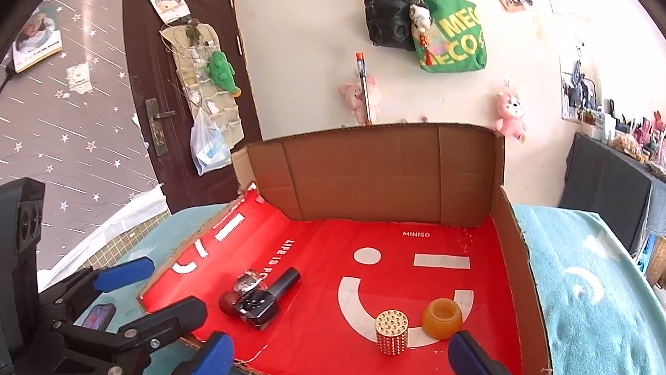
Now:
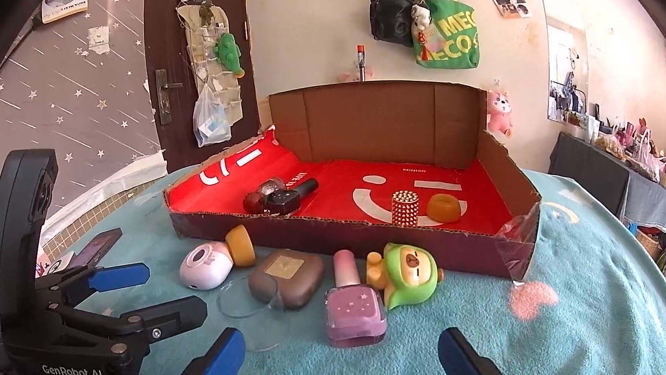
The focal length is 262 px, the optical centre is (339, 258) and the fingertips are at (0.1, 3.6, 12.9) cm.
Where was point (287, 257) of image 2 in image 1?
out of view
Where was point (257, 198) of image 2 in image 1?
[233, 299]
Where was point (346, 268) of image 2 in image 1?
out of view
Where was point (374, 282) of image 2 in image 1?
out of view
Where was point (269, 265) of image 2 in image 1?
out of view
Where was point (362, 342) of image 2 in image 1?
out of view
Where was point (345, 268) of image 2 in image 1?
out of view
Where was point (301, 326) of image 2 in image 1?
out of view
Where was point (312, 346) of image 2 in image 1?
out of view
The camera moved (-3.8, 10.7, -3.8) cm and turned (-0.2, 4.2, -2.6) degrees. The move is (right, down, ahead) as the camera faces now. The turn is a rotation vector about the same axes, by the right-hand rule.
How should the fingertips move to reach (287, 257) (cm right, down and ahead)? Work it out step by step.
Match in image 1: out of view, so can't triangulate
Depth ≈ 19.7 cm
Right of the camera = (x - centre x) × depth / focal length = (287 - 339) × 19.7 / 262 = -3.9 cm
Down from the camera = (y - centre y) × depth / focal length = (257 - 258) × 19.7 / 262 = -0.1 cm
Offset = (right, down, depth) - fingertips = (-3.9, -0.1, 19.7) - (0.1, 3.6, 12.9) = (-4.0, -3.7, 6.8) cm
Between the fingers? no
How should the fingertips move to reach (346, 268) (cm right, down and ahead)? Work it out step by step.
Match in image 1: out of view, so can't triangulate
Depth ≈ 18.5 cm
Right of the camera = (x - centre x) × depth / focal length = (346 - 339) × 18.5 / 262 = 0.5 cm
Down from the camera = (y - centre y) × depth / focal length = (268 - 258) × 18.5 / 262 = 0.7 cm
Offset = (right, down, depth) - fingertips = (0.5, 0.7, 18.5) - (0.1, 3.6, 12.9) = (0.4, -2.9, 5.6) cm
Between the fingers? no
